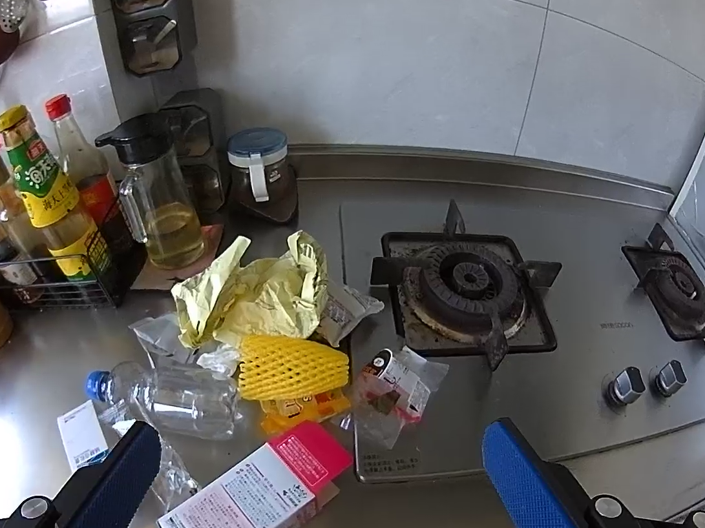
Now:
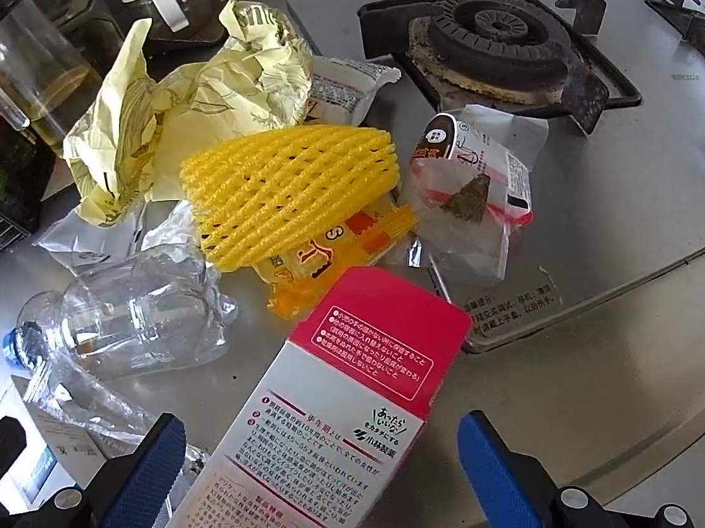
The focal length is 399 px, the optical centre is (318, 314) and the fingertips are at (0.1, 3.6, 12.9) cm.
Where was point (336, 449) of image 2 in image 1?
[272, 496]
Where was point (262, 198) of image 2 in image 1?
[276, 373]
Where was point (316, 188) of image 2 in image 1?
[303, 377]
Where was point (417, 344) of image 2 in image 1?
[324, 464]
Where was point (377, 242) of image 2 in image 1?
[326, 410]
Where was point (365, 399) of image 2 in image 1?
[292, 479]
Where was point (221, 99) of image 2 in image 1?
[272, 302]
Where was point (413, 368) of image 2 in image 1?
[317, 473]
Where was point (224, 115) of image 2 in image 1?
[271, 311]
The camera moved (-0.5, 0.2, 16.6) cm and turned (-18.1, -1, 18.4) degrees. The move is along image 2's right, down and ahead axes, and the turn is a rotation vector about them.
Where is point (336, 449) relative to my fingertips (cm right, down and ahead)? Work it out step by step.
In image 1: (272, 496)
Lens distortion: too large to triangulate
Estimated depth: about 12.7 cm
Right of the camera: about 0.6 cm
Down from the camera: about 4.5 cm
Offset = (right, down, depth) - fingertips = (0.6, 4.5, 12.7) - (0.1, 3.6, 12.9) = (0.5, 0.9, -0.2) cm
If I closed now, would that point be between the fingertips? yes
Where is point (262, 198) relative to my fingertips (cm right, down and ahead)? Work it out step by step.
In image 1: (276, 373)
Lens distortion: too large to triangulate
Estimated depth: about 15.7 cm
Right of the camera: about -2.3 cm
Down from the camera: about -4.8 cm
Offset = (right, down, depth) - fingertips = (-2.3, -4.8, 15.7) - (0.1, 3.6, 12.9) = (-2.4, -8.4, 2.8) cm
If I closed now, would that point be between the fingertips? no
